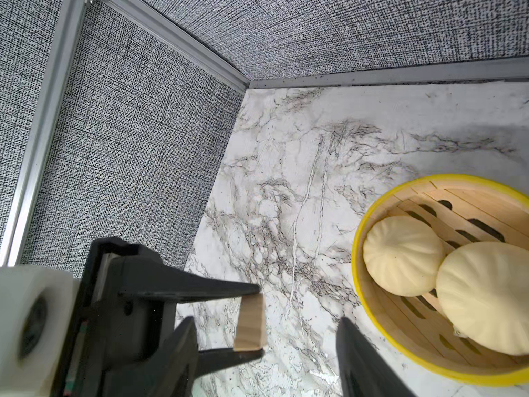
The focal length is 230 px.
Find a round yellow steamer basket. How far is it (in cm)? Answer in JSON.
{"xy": [475, 376], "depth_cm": 17.3}
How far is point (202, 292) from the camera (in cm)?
13.6
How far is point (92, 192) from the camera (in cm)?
58.7
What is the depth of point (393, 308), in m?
0.250
